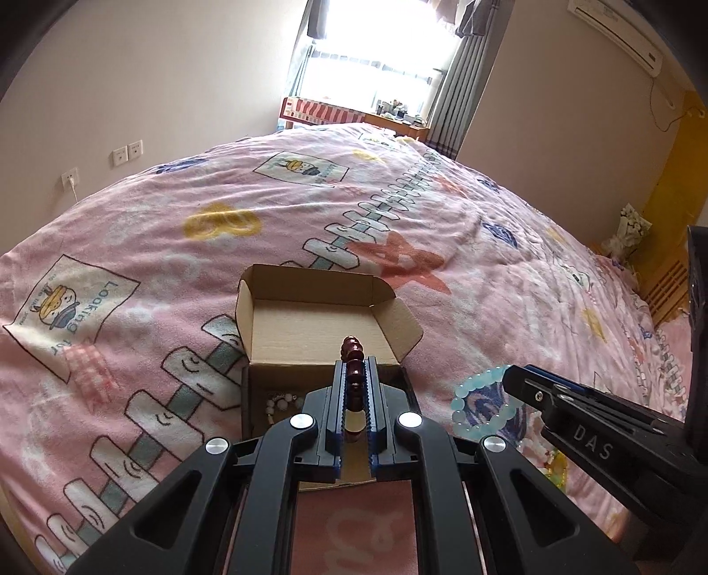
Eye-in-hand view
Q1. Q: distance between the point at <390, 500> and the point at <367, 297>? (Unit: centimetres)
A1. Approximately 23 cm

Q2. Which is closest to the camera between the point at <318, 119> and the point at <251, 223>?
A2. The point at <251, 223>

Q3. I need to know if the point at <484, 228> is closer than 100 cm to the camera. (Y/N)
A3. Y

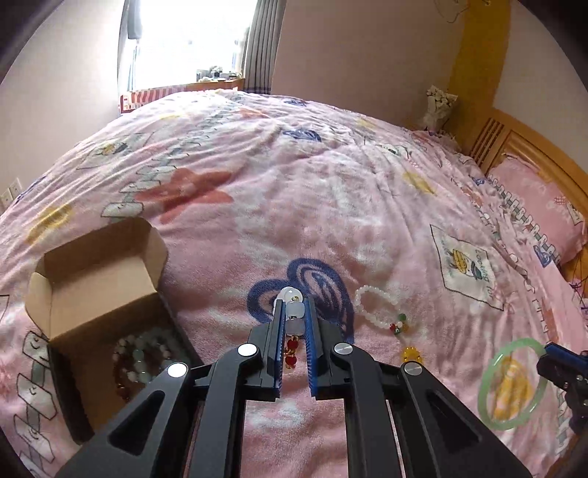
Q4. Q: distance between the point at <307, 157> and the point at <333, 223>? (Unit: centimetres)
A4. Approximately 26 cm

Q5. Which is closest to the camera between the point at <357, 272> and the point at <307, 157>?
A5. The point at <357, 272>

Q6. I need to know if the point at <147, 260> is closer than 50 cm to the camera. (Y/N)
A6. Y

